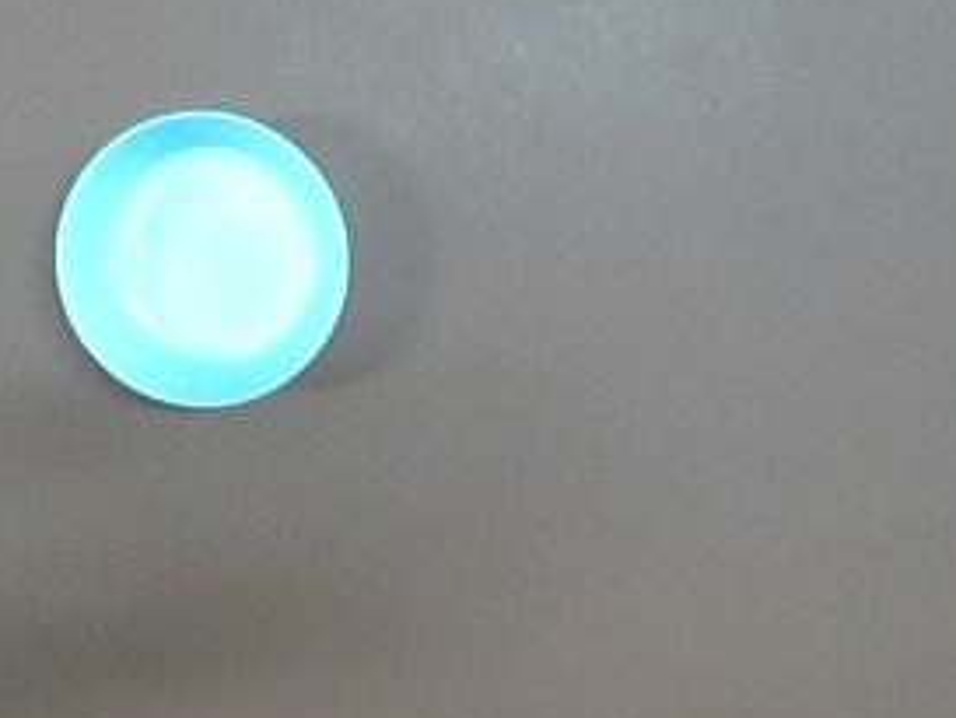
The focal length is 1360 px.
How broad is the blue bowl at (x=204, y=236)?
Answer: Around 12.3 centimetres.
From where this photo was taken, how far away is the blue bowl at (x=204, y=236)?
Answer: Around 58.6 centimetres.
